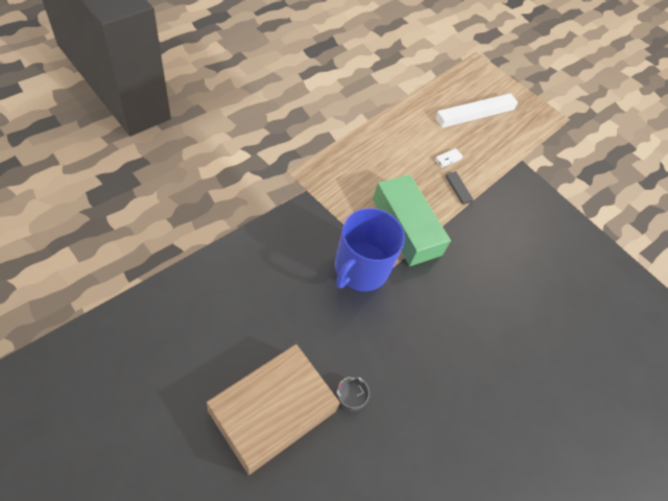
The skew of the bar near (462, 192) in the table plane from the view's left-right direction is 69 deg.
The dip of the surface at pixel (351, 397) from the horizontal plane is 0 deg.
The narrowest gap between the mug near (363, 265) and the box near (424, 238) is 31 millimeters.
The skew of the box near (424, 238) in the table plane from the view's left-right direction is 66 deg.
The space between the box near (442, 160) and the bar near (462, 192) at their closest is 21 millimeters.
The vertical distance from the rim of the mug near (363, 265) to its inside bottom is 97 millimeters.
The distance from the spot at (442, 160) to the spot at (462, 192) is 83 millimeters.
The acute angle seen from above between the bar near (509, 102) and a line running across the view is 24 deg.
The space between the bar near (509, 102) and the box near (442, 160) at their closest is 67 millimeters.
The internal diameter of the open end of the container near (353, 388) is 44 millimeters.
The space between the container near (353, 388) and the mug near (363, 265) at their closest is 141 millimeters.
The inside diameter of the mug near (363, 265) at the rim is 94 millimeters.
